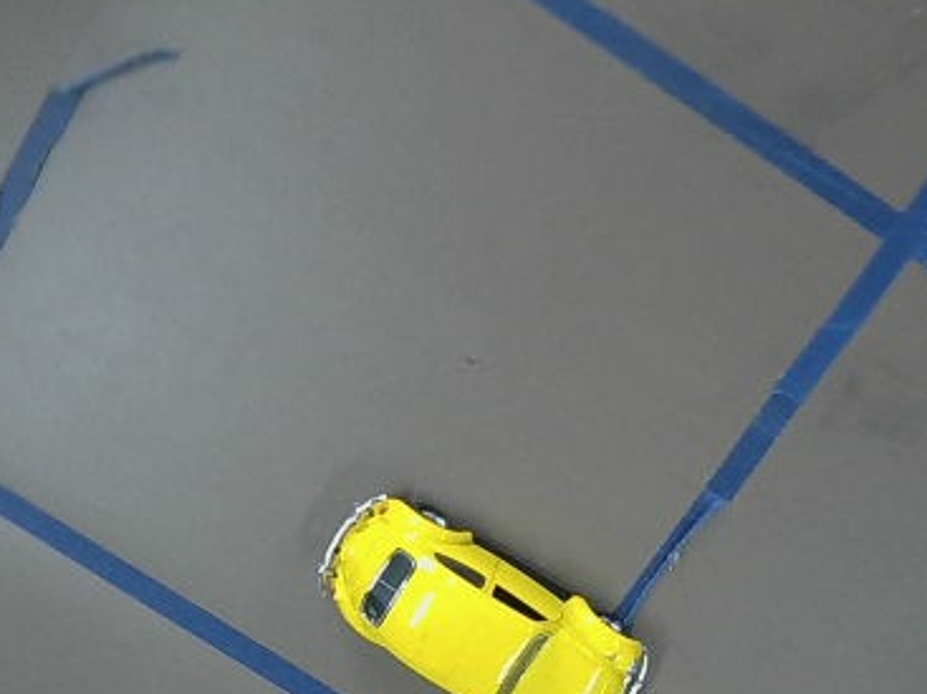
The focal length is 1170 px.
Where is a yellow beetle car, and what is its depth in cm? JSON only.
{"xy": [526, 654], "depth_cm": 37.2}
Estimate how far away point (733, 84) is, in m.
0.36
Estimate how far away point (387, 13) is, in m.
0.36
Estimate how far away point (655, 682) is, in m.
0.41
